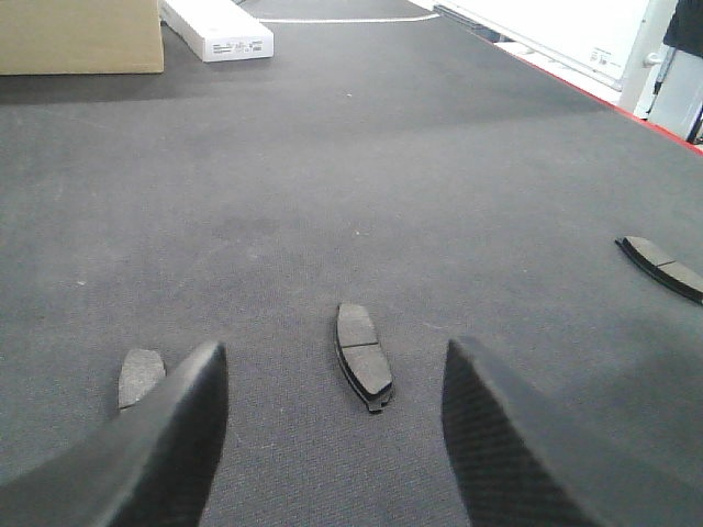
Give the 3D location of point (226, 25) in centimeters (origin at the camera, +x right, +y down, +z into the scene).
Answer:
(-21.5, -41.6, 105.8)

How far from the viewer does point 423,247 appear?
0.585 m

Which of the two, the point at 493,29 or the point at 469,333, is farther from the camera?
the point at 493,29

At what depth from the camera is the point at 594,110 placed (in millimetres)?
975

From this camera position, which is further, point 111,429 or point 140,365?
point 140,365

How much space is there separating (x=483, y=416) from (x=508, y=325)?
0.422 metres

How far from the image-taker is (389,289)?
525 mm

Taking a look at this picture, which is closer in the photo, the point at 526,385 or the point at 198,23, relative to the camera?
the point at 526,385

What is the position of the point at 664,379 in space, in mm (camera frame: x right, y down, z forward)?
(275, 118, 460)

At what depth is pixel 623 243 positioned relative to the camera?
2.007 feet

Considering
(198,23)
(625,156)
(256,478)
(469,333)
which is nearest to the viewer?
(256,478)

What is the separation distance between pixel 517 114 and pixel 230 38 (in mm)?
540

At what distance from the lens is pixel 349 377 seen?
427 millimetres

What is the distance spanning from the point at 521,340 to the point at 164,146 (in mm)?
513

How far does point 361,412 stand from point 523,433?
1.113 ft

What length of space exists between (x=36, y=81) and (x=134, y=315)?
597 mm

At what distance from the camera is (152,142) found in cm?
73.6

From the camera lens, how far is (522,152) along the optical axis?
0.807m

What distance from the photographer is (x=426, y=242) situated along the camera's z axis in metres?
0.596

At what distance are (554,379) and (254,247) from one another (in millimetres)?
306

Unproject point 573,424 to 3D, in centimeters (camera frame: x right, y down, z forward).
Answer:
(3.8, 3.0, 8.8)

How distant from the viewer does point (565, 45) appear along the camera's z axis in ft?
3.721

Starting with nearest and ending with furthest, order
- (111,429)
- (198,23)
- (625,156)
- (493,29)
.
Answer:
1. (111,429)
2. (625,156)
3. (198,23)
4. (493,29)
